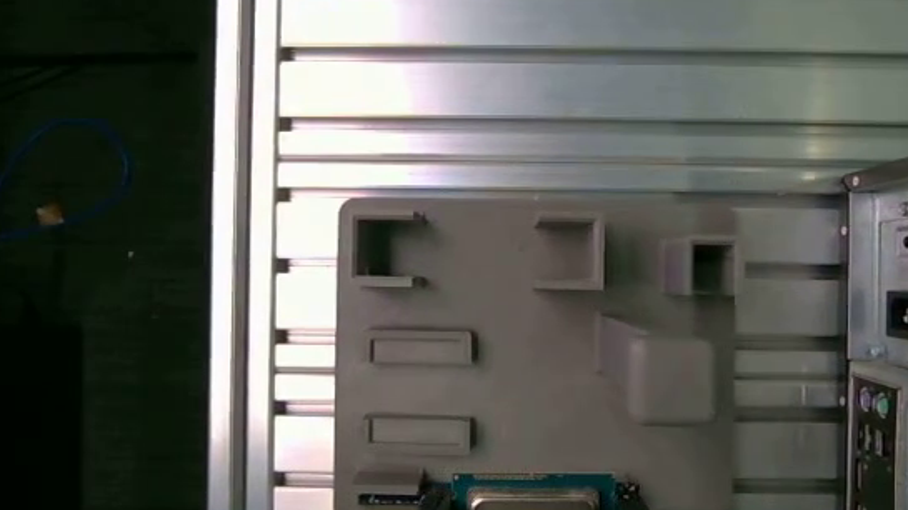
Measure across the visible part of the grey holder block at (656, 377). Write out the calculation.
Real size ~ 3.0 cm
Edge pixels: (656, 334), (656, 424)
Apparent size = 424 - 334 = 90 px
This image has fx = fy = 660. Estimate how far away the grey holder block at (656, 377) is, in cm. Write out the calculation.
Depth = focal length * real size / apparent size = 660 * 3.0 / 90 = 22.0 cm
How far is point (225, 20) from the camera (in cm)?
37.2
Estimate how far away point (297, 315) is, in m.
0.370
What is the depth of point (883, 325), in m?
0.345
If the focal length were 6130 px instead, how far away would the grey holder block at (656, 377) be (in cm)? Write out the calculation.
Depth = focal length * real size / apparent size = 6130 * 3.0 / 90 = 204.3 cm
